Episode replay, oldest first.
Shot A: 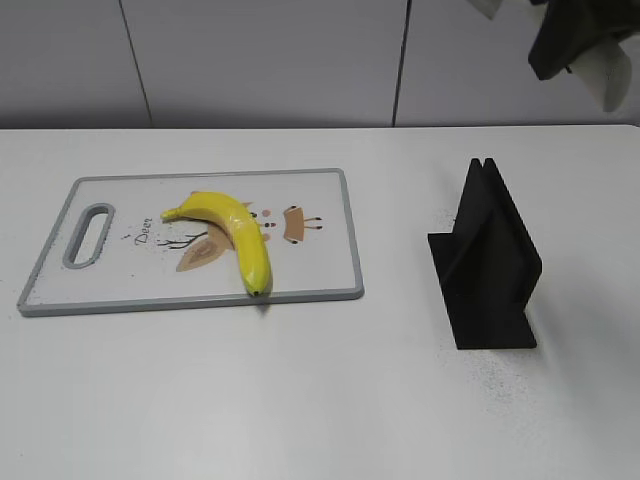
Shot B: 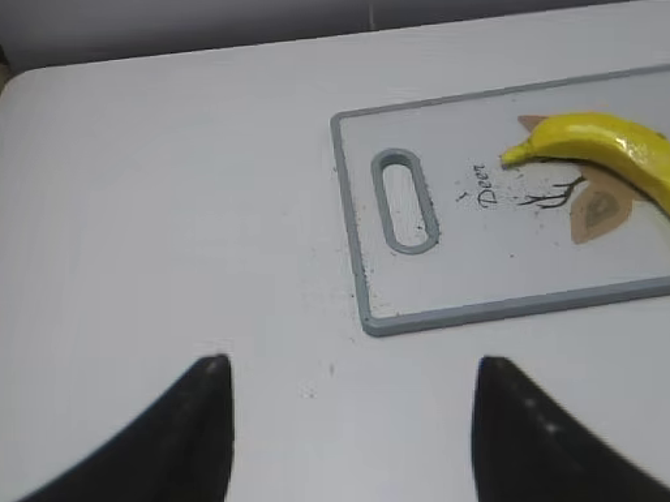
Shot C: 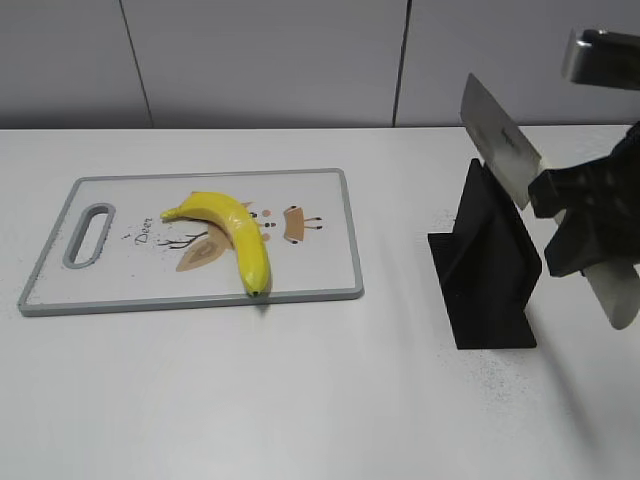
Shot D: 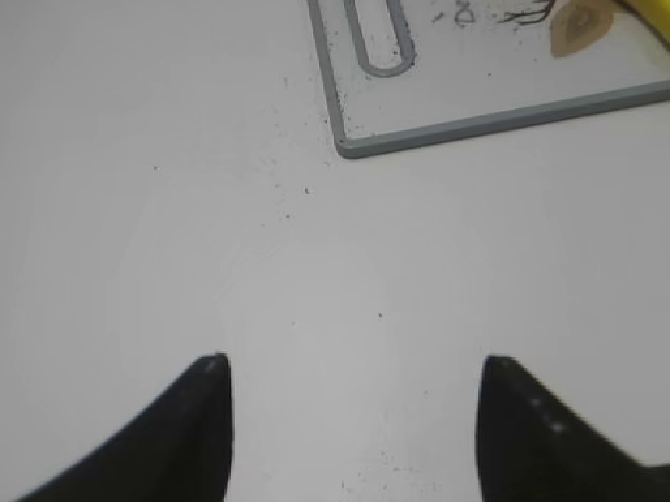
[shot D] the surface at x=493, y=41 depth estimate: 17.6 inches
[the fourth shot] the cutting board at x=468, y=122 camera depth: 16.4 inches
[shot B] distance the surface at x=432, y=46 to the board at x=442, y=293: 11.7 inches
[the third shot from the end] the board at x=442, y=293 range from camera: 17.3 inches
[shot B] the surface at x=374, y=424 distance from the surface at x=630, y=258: 8.3 inches
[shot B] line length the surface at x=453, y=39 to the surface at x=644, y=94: 7.3 inches
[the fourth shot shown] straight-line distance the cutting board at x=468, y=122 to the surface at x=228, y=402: 13.2 inches
